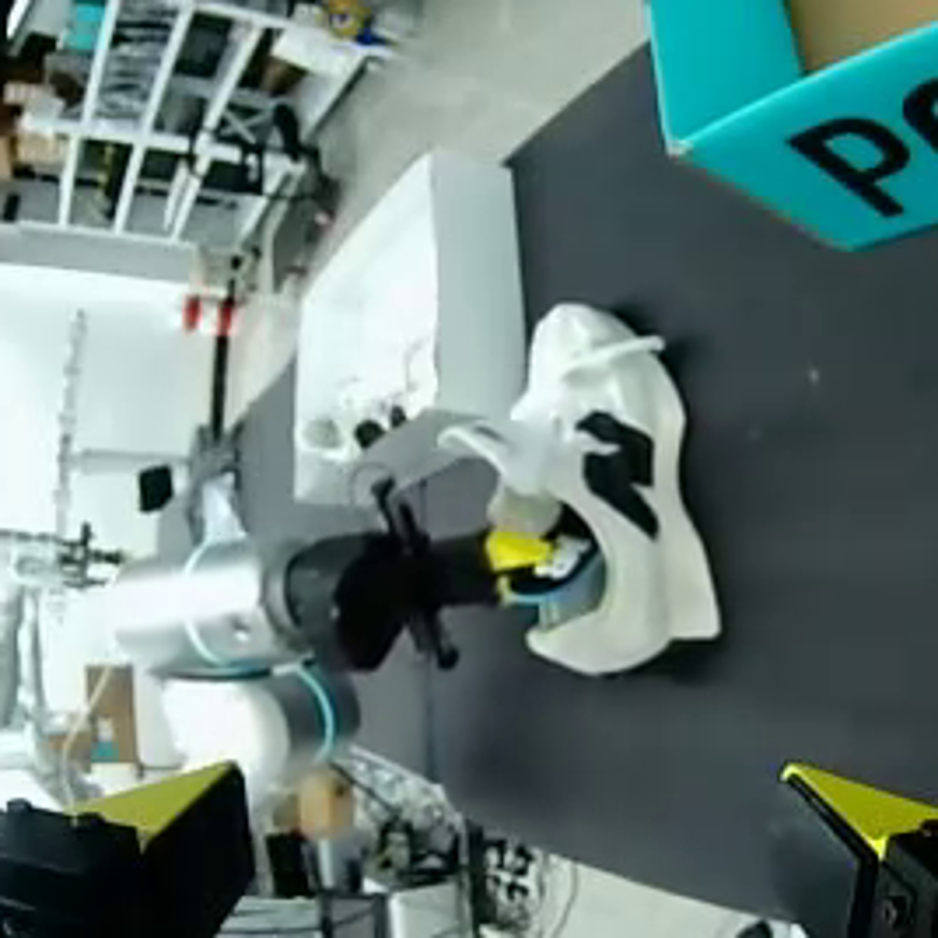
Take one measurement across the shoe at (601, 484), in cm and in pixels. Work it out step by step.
Real span ≈ 13.7 cm
Edges: (495, 524), (679, 456)
Apparent span = √((679 - 495)² + (524 - 456)²) = 196 px
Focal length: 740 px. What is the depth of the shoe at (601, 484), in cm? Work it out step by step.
Depth = focal length · real span / apparent span = 740 · 13.7 / 196 = 51.7 cm
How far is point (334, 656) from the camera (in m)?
0.465
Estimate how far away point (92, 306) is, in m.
4.529
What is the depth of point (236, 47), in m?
3.118
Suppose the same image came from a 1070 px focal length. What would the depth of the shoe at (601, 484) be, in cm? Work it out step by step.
Depth = focal length · real span / apparent span = 1070 · 13.7 / 196 = 74.8 cm
